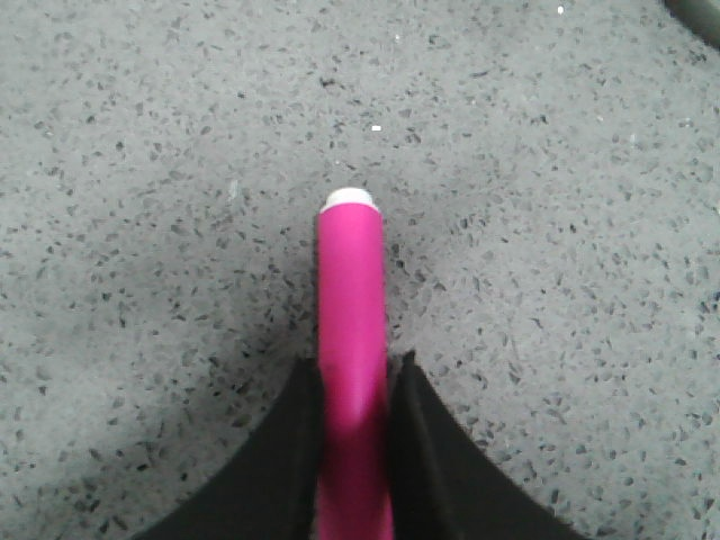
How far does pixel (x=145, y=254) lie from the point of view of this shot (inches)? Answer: 5.4in.
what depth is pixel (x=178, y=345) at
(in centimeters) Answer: 13.1cm.
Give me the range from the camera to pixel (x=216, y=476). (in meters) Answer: 0.073m.
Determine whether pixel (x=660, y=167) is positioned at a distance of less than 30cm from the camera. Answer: Yes.
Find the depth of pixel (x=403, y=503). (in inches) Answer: 3.6in.
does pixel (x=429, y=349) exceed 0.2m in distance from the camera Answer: No.
